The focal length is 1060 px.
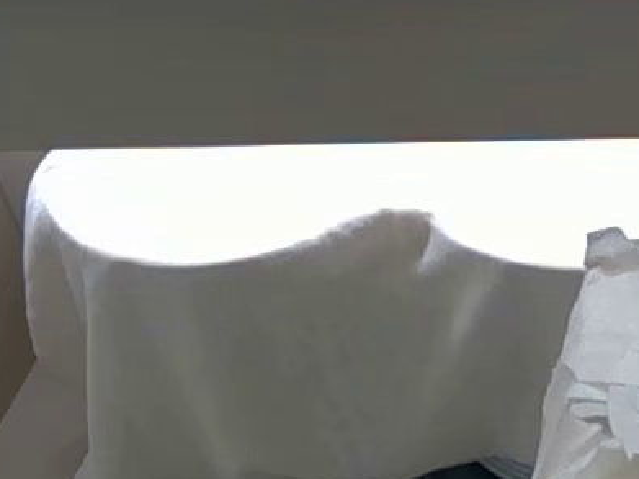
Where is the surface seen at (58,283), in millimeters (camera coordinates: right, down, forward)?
(-176, 34, 821)

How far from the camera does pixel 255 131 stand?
20.45 inches

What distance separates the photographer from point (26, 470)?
93.6cm

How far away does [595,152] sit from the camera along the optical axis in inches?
28.12

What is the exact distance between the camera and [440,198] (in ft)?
2.293

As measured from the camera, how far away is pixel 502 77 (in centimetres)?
47.5

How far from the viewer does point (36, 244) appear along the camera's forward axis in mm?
811

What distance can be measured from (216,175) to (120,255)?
86 millimetres

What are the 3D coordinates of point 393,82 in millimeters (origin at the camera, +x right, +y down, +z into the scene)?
(35, -69, 487)

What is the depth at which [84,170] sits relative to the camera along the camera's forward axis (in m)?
0.800

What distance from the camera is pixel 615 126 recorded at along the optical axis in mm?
480

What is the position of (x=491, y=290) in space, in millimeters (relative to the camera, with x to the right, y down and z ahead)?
(108, 31, 660)

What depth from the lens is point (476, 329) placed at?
677 mm
